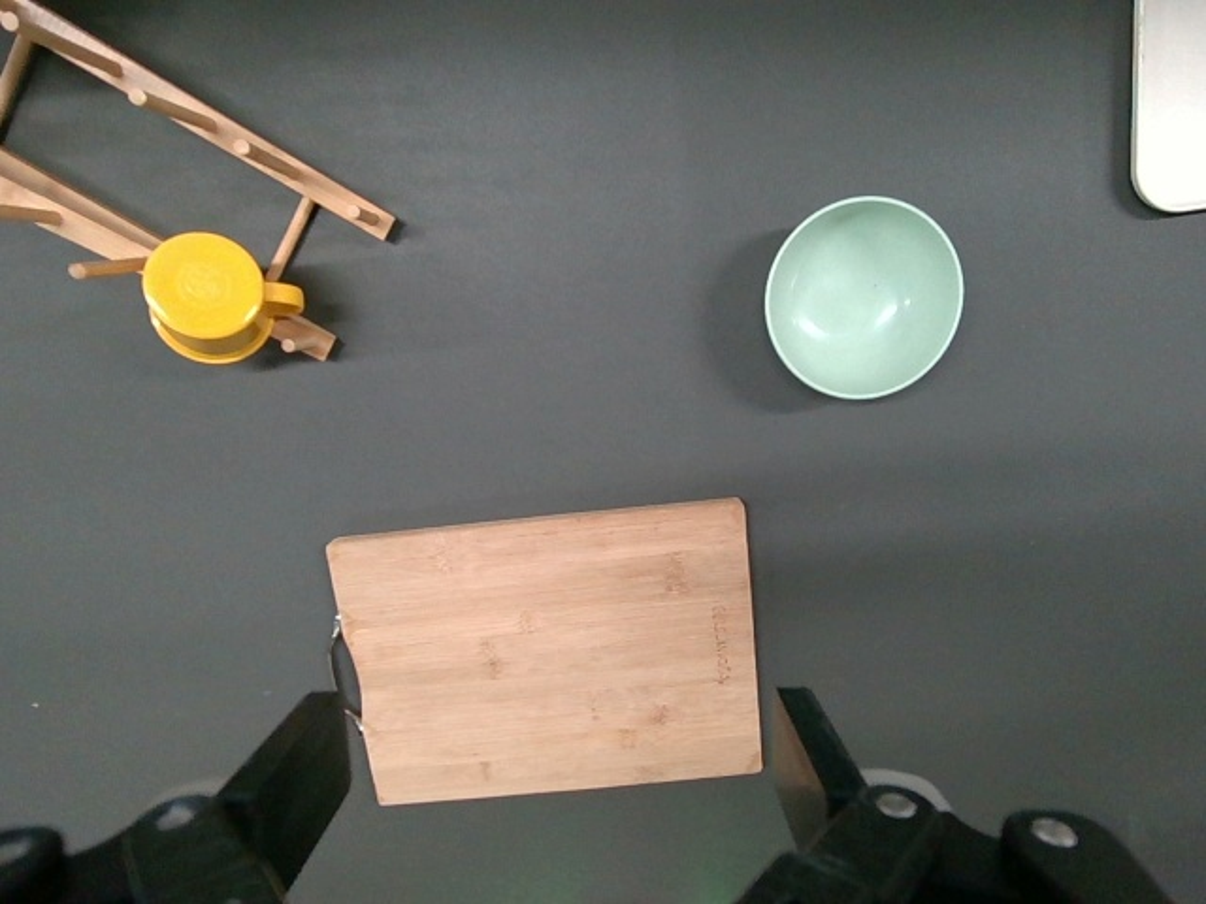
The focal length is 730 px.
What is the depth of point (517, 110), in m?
0.521
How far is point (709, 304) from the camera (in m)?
0.548
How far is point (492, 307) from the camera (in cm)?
55.0
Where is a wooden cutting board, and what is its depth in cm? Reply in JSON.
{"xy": [568, 650], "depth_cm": 59.1}
